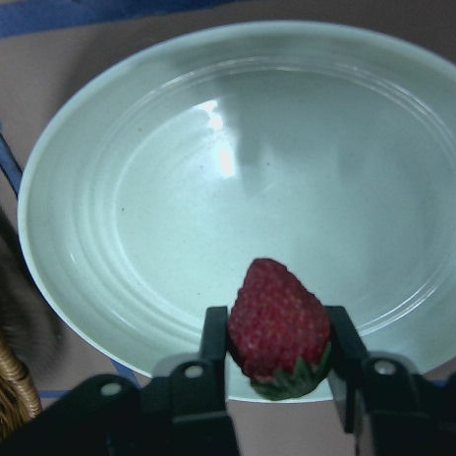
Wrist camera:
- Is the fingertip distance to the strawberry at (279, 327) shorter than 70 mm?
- Yes.
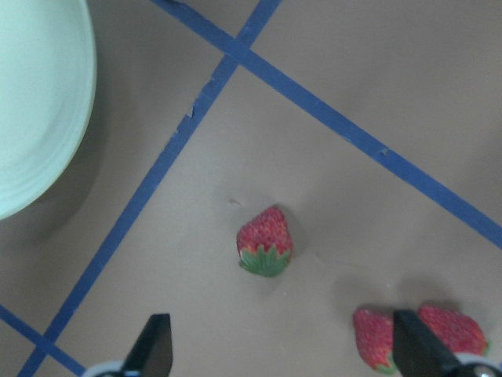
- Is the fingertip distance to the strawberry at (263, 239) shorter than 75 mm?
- Yes.
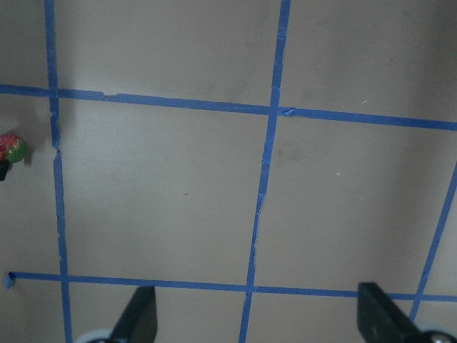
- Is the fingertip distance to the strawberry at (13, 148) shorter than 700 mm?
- Yes.
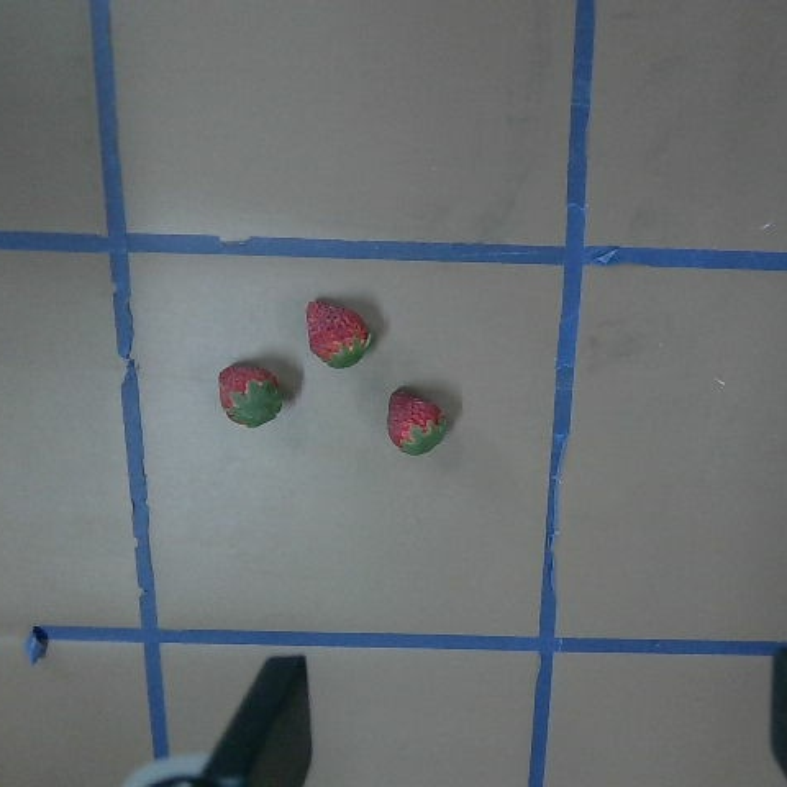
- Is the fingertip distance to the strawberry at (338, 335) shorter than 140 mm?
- No.
